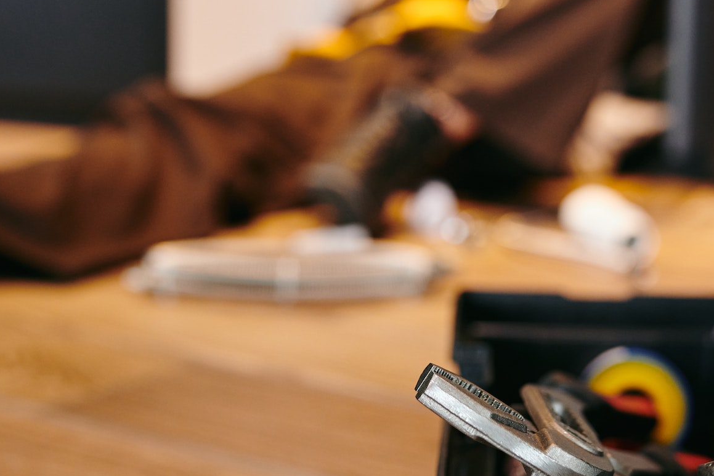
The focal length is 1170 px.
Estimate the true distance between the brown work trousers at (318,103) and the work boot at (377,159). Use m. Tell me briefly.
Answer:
Around 0.28 m.
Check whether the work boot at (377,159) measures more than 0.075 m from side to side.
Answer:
yes
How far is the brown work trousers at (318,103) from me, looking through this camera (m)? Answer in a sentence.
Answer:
The depth is 1.95 m.
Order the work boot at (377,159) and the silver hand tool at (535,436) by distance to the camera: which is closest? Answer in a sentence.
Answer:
Pretty sure it's the silver hand tool.
